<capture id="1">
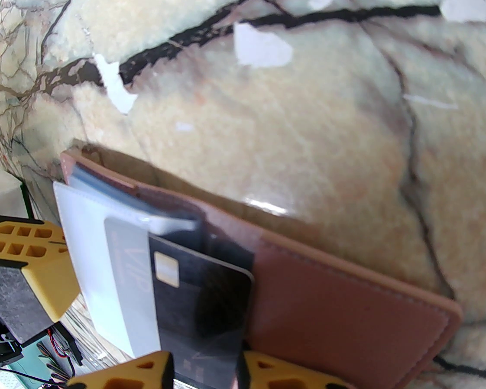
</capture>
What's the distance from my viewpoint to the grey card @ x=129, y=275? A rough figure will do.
The grey card @ x=129, y=275 sits 9 cm from the camera.
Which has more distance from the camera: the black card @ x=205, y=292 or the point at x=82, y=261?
Out of the point at x=82, y=261 and the black card @ x=205, y=292, the one further from the camera is the point at x=82, y=261.
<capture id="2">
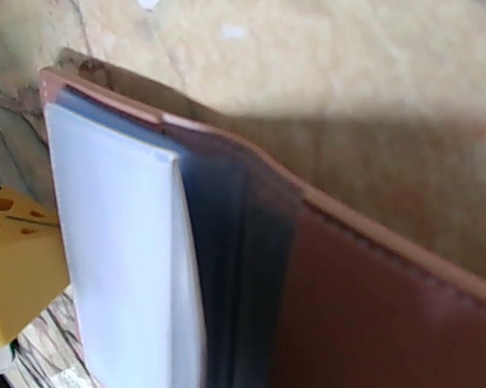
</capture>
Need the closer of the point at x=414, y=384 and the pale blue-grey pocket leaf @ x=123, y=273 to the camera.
Of the point at x=414, y=384 and the pale blue-grey pocket leaf @ x=123, y=273, the shallower in depth is the point at x=414, y=384.
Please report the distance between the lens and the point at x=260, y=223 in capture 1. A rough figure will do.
The z-distance from the camera to the point at x=260, y=223 in capture 1 is 8 cm.
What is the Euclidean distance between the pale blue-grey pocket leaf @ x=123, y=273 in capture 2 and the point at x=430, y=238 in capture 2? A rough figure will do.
Going straight from the pale blue-grey pocket leaf @ x=123, y=273 in capture 2 to the point at x=430, y=238 in capture 2 covers 8 cm.
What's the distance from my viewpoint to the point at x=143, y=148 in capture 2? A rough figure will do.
From the lens, the point at x=143, y=148 in capture 2 is about 12 cm away.
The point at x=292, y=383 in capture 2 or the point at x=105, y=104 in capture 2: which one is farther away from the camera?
When the point at x=292, y=383 in capture 2 and the point at x=105, y=104 in capture 2 are compared by camera distance, the farther is the point at x=105, y=104 in capture 2.
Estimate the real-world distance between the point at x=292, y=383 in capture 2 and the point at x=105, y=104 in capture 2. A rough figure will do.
distance from the point at x=292, y=383 in capture 2 to the point at x=105, y=104 in capture 2 is roughly 8 cm
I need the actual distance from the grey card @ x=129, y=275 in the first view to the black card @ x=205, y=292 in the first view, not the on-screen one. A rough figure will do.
The direct distance between the grey card @ x=129, y=275 in the first view and the black card @ x=205, y=292 in the first view works out to 3 cm.
